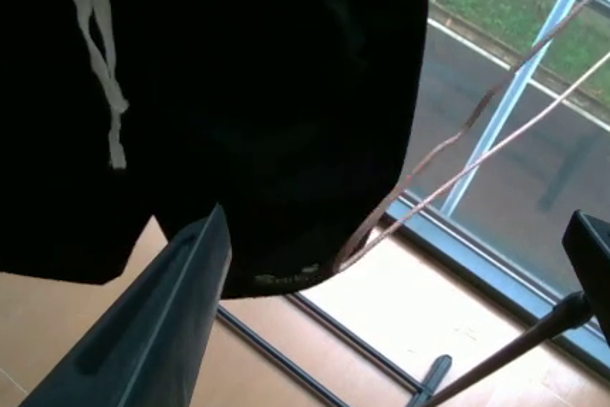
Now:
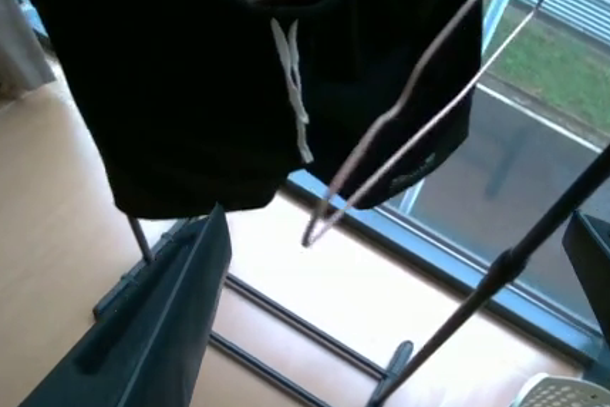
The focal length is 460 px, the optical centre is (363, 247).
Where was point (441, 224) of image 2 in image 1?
[489, 233]
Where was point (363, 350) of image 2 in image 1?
[399, 361]
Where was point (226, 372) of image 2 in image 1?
[259, 370]
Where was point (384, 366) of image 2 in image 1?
[420, 379]
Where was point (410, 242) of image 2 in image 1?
[455, 251]
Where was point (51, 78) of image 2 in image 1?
hidden
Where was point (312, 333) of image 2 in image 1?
[347, 339]
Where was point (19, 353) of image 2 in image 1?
[61, 335]
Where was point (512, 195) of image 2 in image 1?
[570, 210]
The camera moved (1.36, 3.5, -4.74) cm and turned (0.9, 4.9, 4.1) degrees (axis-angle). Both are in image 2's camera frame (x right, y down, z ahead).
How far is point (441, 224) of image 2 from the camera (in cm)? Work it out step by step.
In image 1: (489, 233)
Lens distortion: small
Without the rotation = (489, 233) rotated by (-0.9, -4.9, -4.1) degrees = (447, 233)
Disparity in y = 233 - 224 = 9 px, too small to triangulate
Depth by eye ≈ 164.0 cm
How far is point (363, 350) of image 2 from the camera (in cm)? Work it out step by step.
In image 1: (399, 361)
Lens distortion: small
Without the rotation = (399, 361) rotated by (-0.9, -4.9, -4.1) degrees = (368, 367)
Disparity in y = 367 - 350 = 17 px
Pixels from centre = 367 - 247 = 120 px
Depth = (focal length × move down - pixels from centre × move ahead) / disparity = (460 × 3.5 - 120 × (-4.74)) / 17 = (1610 - (-568.8)) / 17 = 2178.8 / 17 = 128.2 cm
